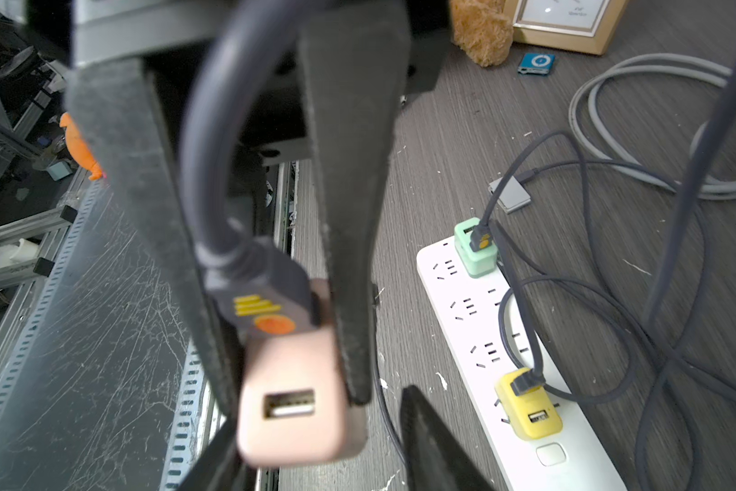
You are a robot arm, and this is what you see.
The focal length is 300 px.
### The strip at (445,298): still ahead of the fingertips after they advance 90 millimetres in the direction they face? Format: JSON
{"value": true}

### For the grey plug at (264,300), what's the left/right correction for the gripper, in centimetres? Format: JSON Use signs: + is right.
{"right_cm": -1.6}

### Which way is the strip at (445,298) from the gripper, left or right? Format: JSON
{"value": "right"}

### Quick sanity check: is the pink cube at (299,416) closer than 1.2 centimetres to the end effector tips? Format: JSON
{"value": false}

